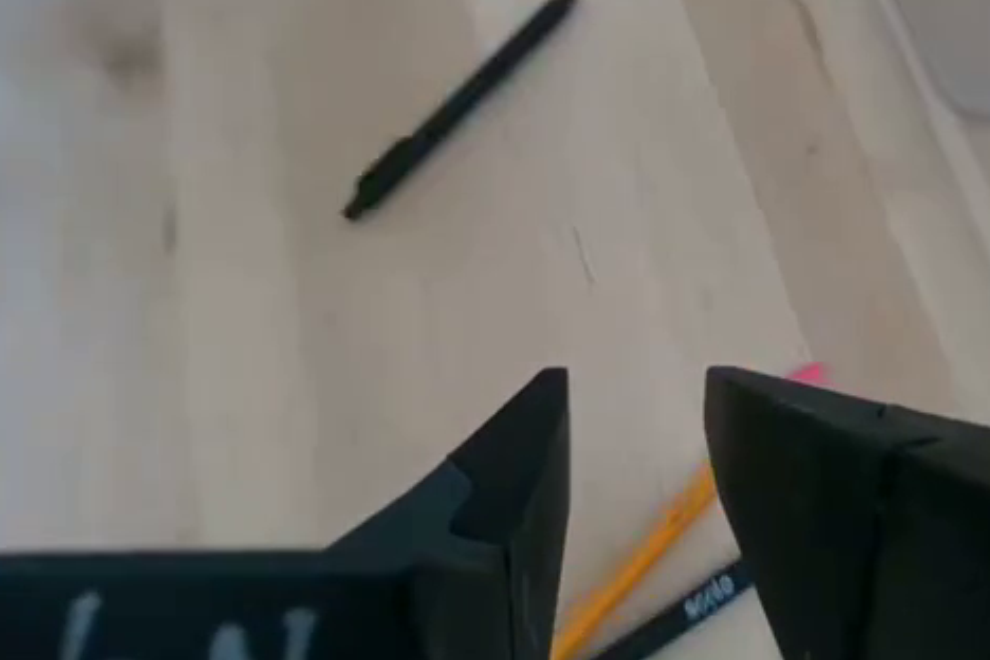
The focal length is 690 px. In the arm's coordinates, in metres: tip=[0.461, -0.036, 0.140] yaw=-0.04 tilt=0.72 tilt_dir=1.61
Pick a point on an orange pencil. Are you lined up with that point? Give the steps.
Orange pencil: pixel (646, 548)
Spot straight below the gripper: (633, 474)
Offset right in the picture ≈ 0.004 m
Offset up in the picture ≈ -0.026 m
Picture right, in the arm's axes = (cos(yaw), sin(yaw)) = (cos(-0.04), sin(-0.04)) = (0.999, -0.040)
Picture up, in the arm's axes = (-sin(yaw), cos(yaw)) = (0.040, 0.999)
Move = offset right × picture right + offset up × picture up = 0.004 × (0.999, -0.040) + (-0.026) × (0.040, 0.999) = (0.003, -0.026) m
Goal = tip + move = (0.461, -0.036) + (0.003, -0.026) = (0.464, -0.062) m
Distance to move = √(0.003² + (-0.026)²) = 0.026 m
Lined up (within 0.02 m)? 0.026 ≥ 0.02, so no
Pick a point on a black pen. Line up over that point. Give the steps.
Black pen: pixel (677, 612)
Spot straight below the gripper: (633, 474)
Offset right in the picture ≈ 0.014 m
Offset up in the picture ≈ -0.045 m
Picture right, in the arm's axes = (cos(yaw), sin(yaw)) = (cos(-0.04), sin(-0.04)) = (0.999, -0.040)
Picture up, in the arm's axes = (-sin(yaw), cos(yaw)) = (0.040, 0.999)
Move = offset right × picture right + offset up × picture up = 0.014 × (0.999, -0.040) + (-0.045) × (0.040, 0.999) = (0.012, -0.046) m
Goal = tip + move = (0.461, -0.036) + (0.012, -0.046) = (0.473, -0.082) m
Distance to move = √(0.012² + (-0.046)²) = 0.048 m
Lined up before the move (within 0.02 m)? 0.048 ≥ 0.02, so no
